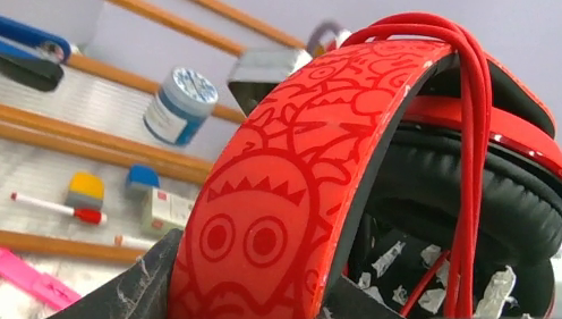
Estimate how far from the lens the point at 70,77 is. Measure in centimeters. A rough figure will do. Around 56 cm
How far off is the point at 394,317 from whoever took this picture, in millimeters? Around 83 mm
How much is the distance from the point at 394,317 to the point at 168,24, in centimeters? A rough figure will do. Around 45 cm
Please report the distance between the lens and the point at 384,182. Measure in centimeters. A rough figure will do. Around 19 cm
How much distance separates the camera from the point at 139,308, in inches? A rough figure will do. Around 3 in
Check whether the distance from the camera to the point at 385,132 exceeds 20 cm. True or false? False
